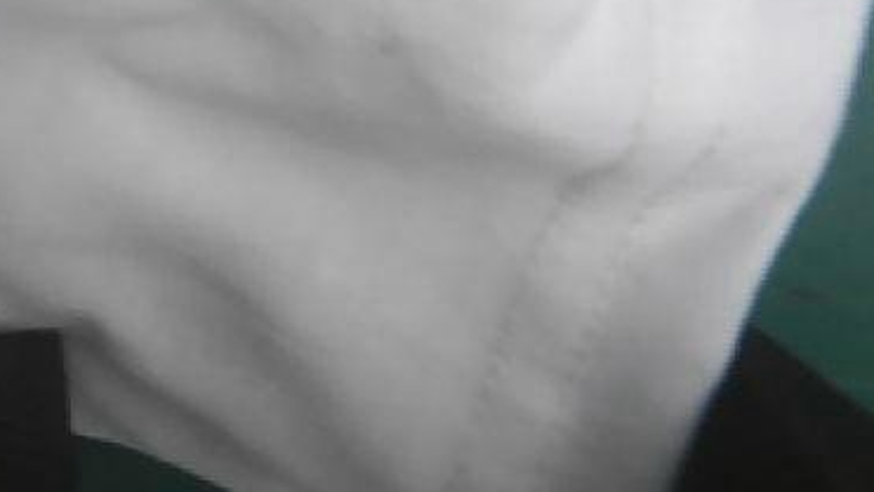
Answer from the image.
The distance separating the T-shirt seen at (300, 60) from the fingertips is 44 mm.
